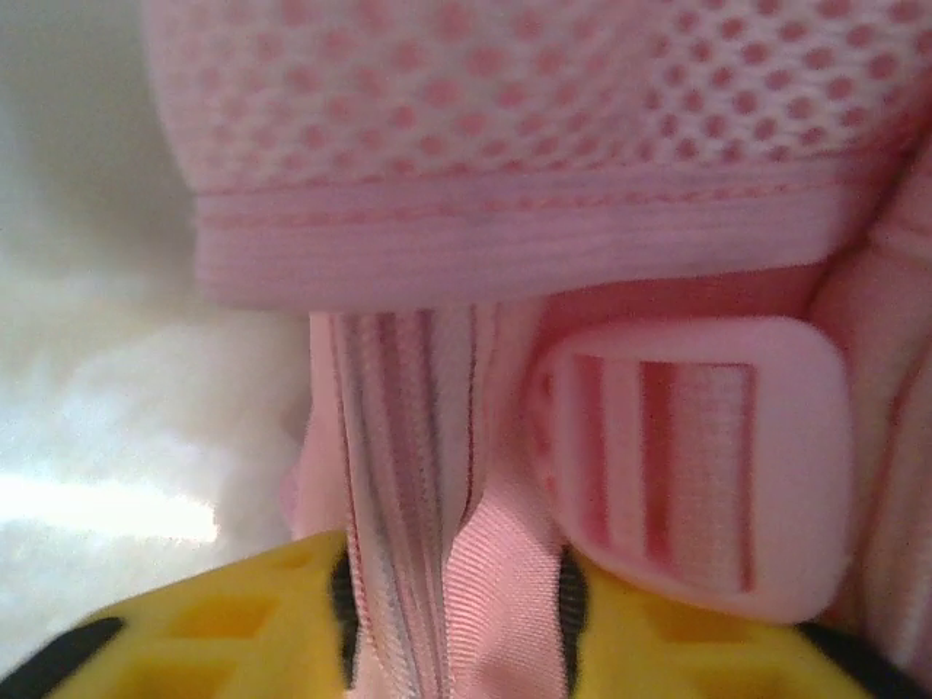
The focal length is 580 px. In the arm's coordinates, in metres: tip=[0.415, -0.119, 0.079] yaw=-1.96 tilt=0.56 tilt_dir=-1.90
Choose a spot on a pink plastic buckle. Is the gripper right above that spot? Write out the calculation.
Pink plastic buckle: pixel (699, 453)
Where the gripper would land: (328, 404)
Gap right in the picture: about 0.012 m
Gap up in the picture: about 0.035 m (measured parallel to the ground, though from here the point appears below the landing spot)
Picture right, in the arm's axes = (cos(yaw), sin(yaw)) = (cos(-1.96), sin(-1.96)) = (-0.379, -0.925)
Picture up, in the arm's axes = (-sin(yaw), cos(yaw)) = (0.925, -0.379)
Move = gap right * picture right + gap up * picture up = 0.012 * (-0.379, -0.925) + 0.035 * (0.925, -0.379) = (0.028, -0.024) m
Target = tip + move = (0.415, -0.119) + (0.028, -0.024) = (0.443, -0.143) m
Distance to move = sqrt(0.028^2 + (-0.024)^2) = 0.037 m
Lined up (within 0.02 m)? 0.037 >= 0.02, so no
